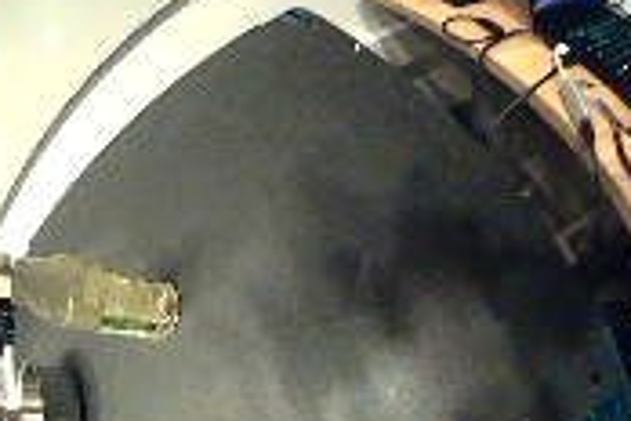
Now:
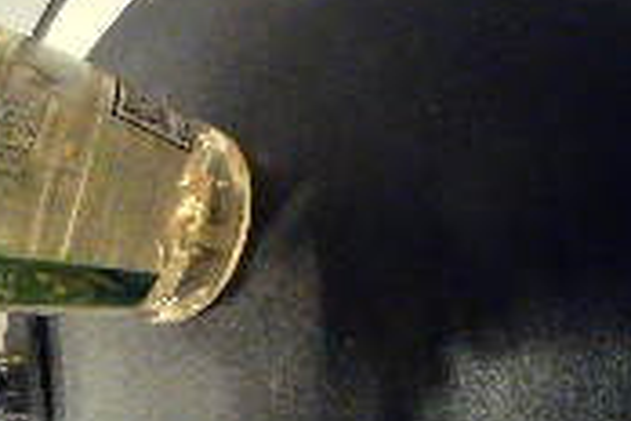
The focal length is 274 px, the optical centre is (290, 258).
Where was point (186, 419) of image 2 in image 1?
[162, 372]
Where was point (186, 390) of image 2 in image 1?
[162, 362]
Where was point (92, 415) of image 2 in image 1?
[120, 404]
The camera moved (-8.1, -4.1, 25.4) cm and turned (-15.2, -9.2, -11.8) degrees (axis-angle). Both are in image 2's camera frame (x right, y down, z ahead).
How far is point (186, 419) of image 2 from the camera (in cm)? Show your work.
Same point in image 1: (162, 372)
Lens distortion: too large to triangulate
Estimated depth: about 9.7 cm
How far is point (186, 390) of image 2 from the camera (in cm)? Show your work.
Same point in image 1: (162, 362)
Lens distortion: too large to triangulate
Estimated depth: about 9.9 cm
